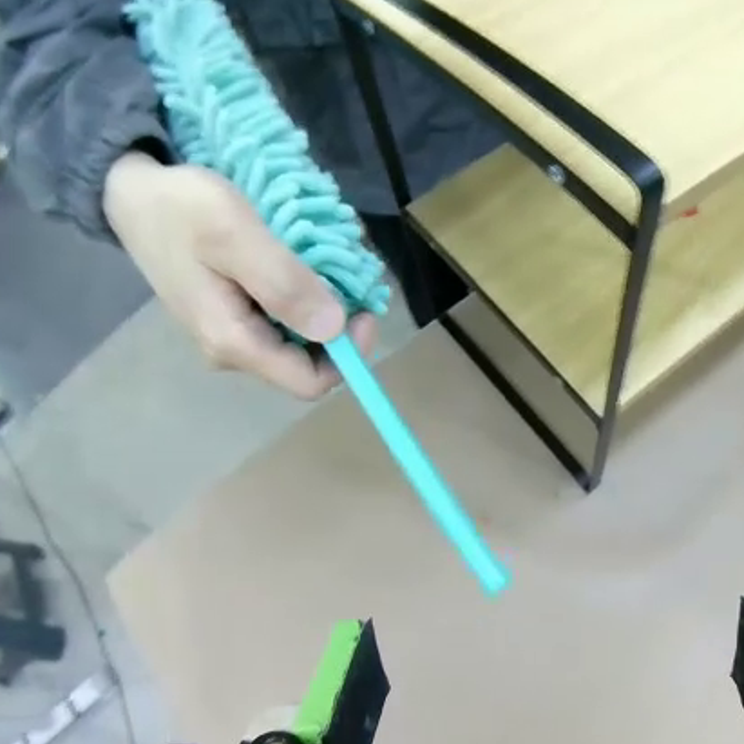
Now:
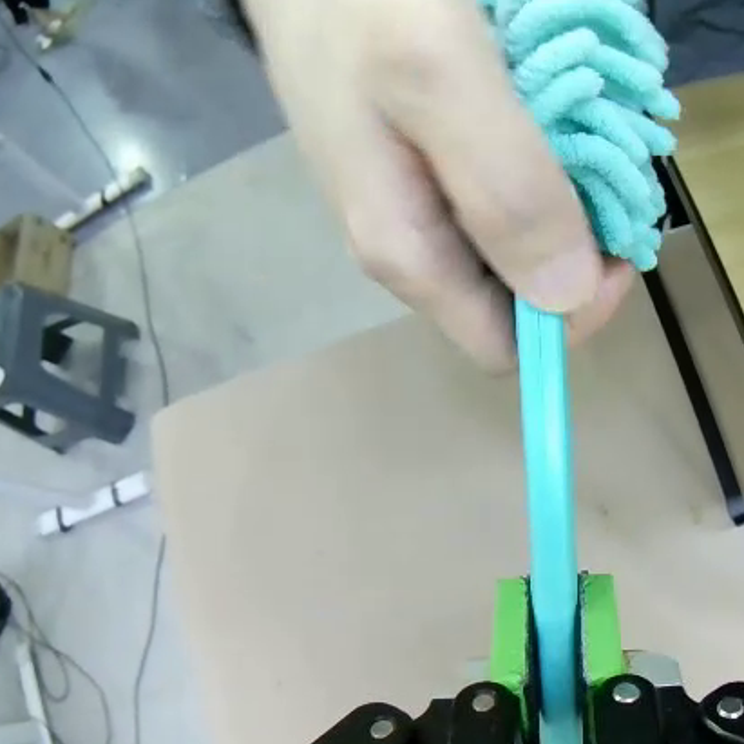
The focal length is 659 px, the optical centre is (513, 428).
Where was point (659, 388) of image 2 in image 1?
[494, 415]
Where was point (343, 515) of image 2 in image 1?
[289, 596]
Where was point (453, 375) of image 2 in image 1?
[338, 461]
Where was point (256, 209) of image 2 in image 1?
[114, 405]
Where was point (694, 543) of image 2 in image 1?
[562, 517]
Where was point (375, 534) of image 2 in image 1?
[320, 602]
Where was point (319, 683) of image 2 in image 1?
hidden
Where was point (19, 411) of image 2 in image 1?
out of view
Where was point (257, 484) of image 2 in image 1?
[213, 598]
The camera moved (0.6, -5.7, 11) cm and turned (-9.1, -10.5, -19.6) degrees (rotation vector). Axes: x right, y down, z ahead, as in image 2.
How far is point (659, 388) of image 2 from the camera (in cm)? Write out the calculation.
In image 1: (494, 415)
Lens distortion: small
Corrected for the turn = (494, 415) rotated by (9.1, 10.5, 19.6) degrees = (638, 325)
Shift in y = 325 - 388 = -63 px
Pixels from centre = 325 - 428 = -103 px
Depth = (focal length × move down - pixels from centre × move ahead) / shift = (659 × (-5.7) - (-103) × 11) / (-63) = (-3756.3 - (-1133)) / (-63) = -2623.3 / (-63) = 41.6 cm
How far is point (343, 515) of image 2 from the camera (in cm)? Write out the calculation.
In image 1: (289, 596)
Lens distortion: too large to triangulate
Estimated depth ≈ 43.4 cm
